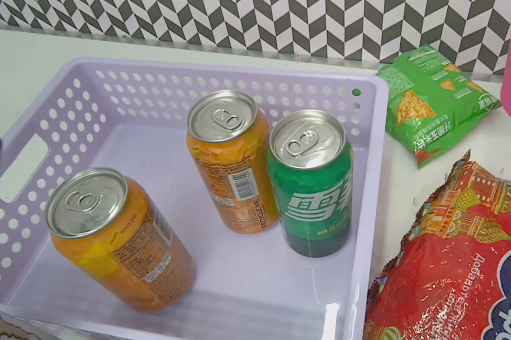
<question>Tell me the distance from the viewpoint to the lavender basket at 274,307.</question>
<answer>approx. 31.3 centimetres</answer>
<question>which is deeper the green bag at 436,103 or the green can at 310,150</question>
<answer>the green bag</answer>
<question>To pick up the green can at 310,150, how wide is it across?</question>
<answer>approx. 6.0 centimetres</answer>
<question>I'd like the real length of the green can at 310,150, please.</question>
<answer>approx. 12.2 centimetres</answer>
